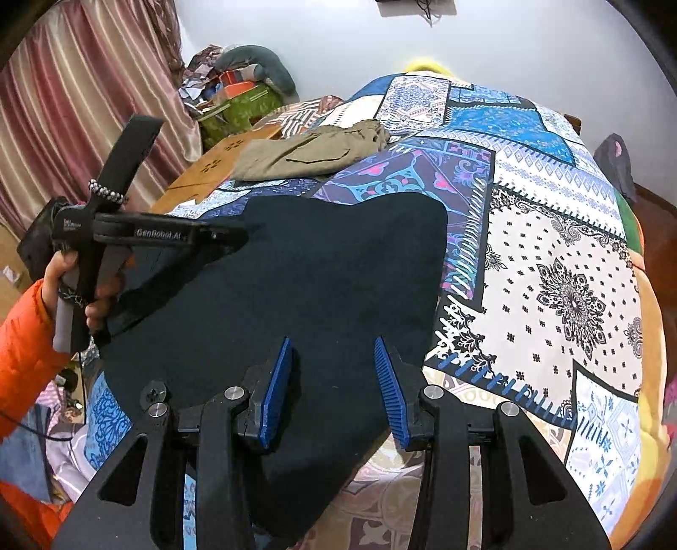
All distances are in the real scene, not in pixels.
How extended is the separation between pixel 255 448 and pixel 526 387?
144 millimetres

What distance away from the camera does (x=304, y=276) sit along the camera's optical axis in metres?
0.16

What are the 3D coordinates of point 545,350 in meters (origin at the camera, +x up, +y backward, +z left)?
(-0.047, -0.126, -0.144)

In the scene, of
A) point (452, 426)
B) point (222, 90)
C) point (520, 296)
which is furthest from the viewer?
point (222, 90)

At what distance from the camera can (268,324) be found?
14.8cm

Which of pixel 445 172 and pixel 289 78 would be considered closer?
pixel 445 172

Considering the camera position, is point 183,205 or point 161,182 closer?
point 183,205

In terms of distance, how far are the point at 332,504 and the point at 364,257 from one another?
0.14 meters

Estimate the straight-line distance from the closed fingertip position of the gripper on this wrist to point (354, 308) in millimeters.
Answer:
28

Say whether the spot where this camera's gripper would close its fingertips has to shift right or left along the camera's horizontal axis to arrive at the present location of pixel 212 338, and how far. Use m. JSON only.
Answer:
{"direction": "left", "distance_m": 0.075}

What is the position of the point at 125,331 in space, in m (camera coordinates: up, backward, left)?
(-0.044, -0.169, 0.176)

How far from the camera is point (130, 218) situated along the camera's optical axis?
5.41 inches

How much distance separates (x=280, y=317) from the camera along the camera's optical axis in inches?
5.87

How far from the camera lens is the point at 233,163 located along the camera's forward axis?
699 millimetres

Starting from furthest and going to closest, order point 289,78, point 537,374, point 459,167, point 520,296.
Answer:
point 289,78 > point 459,167 > point 520,296 > point 537,374

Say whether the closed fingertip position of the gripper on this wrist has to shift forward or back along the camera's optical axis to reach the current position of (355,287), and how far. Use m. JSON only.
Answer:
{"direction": "forward", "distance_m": 0.022}

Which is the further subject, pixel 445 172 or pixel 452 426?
pixel 445 172

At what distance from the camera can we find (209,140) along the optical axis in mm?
1521

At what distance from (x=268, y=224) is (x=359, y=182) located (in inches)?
5.67

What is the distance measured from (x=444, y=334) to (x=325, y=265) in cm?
8.3

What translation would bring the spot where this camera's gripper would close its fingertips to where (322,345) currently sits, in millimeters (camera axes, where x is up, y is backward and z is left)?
(3, -2, 5)

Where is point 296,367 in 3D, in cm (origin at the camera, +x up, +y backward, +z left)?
(-4.3, -12.3, 1.7)

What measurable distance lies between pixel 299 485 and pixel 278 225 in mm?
189

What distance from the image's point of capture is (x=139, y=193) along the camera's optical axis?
49.27 inches

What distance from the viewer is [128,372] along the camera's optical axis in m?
0.14

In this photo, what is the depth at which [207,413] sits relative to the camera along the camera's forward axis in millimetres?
64

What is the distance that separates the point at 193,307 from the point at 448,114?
0.61 meters
